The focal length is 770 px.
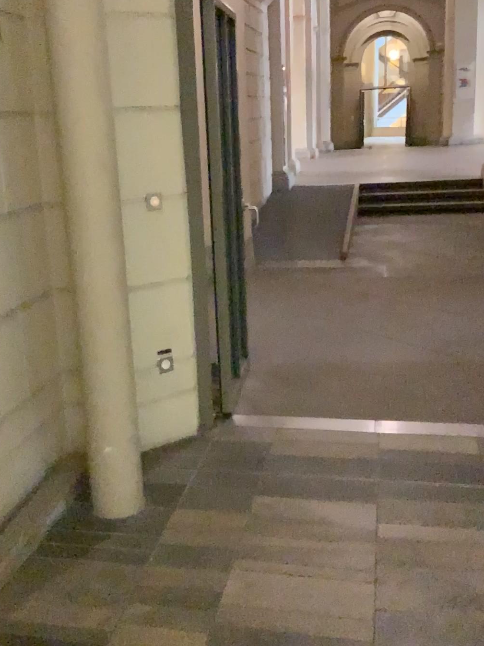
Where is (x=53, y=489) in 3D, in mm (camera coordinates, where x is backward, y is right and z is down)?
(-3377, -831, 736)

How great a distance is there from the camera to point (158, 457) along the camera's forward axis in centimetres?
367

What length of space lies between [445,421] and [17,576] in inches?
88.0

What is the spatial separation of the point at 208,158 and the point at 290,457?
4.93ft

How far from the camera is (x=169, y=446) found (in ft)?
12.4

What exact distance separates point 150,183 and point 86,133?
0.73 metres

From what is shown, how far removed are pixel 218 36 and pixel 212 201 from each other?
853 millimetres

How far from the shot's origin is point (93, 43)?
2791 millimetres

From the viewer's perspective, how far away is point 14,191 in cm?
315

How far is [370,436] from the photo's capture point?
12.4ft

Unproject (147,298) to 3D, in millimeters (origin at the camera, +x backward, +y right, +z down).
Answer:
(-3525, -437, -110)

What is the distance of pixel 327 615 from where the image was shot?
2490mm

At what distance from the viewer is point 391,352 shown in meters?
4.94

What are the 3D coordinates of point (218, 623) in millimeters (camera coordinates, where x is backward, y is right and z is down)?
(-2463, -73, 952)

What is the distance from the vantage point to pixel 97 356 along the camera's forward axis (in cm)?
298

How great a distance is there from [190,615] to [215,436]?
1.46m

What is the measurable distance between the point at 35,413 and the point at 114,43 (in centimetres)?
167

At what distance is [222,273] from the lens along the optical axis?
3.97m
